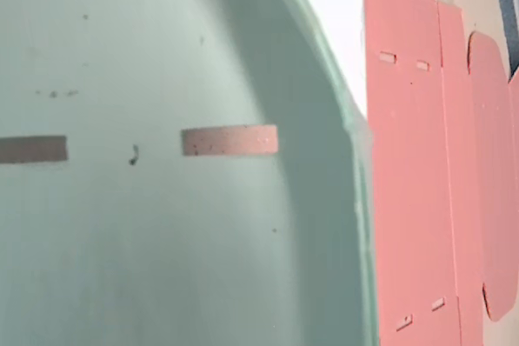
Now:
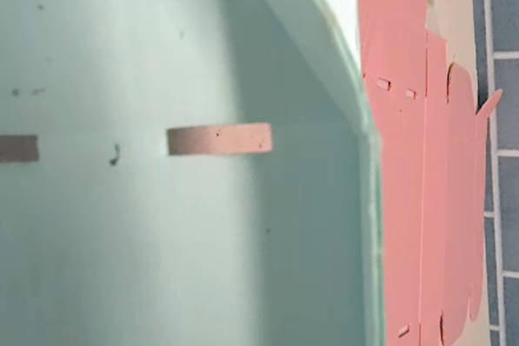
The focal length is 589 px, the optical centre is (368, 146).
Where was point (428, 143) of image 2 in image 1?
[449, 114]
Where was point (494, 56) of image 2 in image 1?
out of view
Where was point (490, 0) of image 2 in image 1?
out of view
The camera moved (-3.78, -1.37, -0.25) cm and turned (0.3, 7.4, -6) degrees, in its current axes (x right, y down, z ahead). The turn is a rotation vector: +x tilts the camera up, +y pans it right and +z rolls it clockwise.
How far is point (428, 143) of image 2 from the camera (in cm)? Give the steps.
Match in image 1: (449, 114)
Lens distortion: small
Without the rotation = (449, 114) rotated by (-0.3, -7.4, 6) degrees = (375, 122)
Parallax in x = 375 - 428 = -53 px
Pixels from centre = 375 - 368 = 7 px
Depth = (focal length * move right - pixels from centre * move ahead) / parallax = (589 * (-3.78) - 7 * (-0.25)) / (-53) = (-2226.42 - (-1.75)) / (-53) = -2224.67 / (-53) = 42.0 cm
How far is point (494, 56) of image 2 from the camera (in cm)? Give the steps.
Match in image 1: out of view, so can't triangulate
Depth ≈ 57.4 cm
